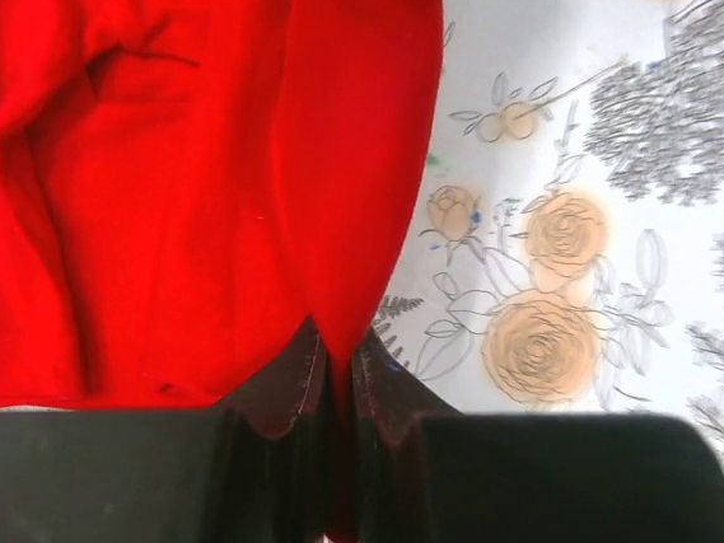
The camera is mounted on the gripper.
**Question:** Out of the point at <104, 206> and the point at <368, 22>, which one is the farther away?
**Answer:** point at <104, 206>

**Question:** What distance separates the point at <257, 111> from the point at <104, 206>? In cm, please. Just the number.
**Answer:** 6.6

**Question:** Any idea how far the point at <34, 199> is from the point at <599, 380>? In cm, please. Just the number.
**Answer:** 21.3

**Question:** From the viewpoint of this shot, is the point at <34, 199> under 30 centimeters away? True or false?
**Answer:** True.

